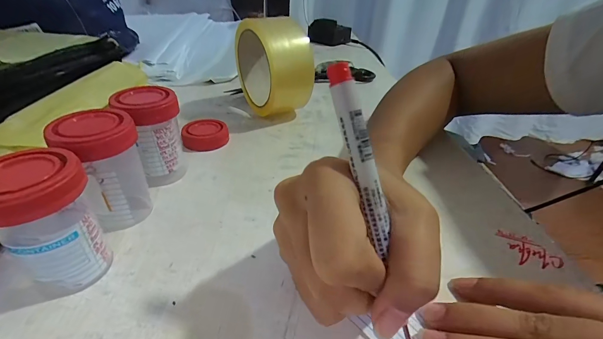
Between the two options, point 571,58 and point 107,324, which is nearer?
point 107,324

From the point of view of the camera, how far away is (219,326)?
5.75 inches

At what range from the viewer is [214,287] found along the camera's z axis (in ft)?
0.538

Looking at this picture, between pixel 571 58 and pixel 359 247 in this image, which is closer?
pixel 359 247

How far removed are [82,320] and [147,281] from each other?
0.031 m

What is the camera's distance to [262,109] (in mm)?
335

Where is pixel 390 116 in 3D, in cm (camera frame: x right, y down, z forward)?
(8.5, -5.1, 28.4)

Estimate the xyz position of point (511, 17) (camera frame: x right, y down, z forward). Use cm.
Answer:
(64.0, -46.5, 90.9)

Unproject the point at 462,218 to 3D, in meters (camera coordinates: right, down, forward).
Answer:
(0.117, 0.036, 0.217)

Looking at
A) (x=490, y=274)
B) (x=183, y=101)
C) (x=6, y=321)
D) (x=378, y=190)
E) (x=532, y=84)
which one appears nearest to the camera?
(x=378, y=190)

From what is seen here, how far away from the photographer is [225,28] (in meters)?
0.738

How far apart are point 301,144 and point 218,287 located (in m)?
0.168

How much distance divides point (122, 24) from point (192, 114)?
254mm

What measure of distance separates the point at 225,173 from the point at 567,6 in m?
1.247

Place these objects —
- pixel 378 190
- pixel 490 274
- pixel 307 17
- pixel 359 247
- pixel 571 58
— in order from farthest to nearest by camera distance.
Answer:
pixel 307 17, pixel 571 58, pixel 490 274, pixel 378 190, pixel 359 247

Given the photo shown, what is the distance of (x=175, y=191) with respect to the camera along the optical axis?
22.9cm

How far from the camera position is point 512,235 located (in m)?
0.203

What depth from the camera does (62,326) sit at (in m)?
0.143

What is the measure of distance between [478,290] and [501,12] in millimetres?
1053

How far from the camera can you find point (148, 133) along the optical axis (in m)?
0.209

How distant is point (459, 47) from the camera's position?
3.359 feet

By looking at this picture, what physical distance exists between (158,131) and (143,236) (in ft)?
0.238

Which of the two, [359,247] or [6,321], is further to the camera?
[6,321]
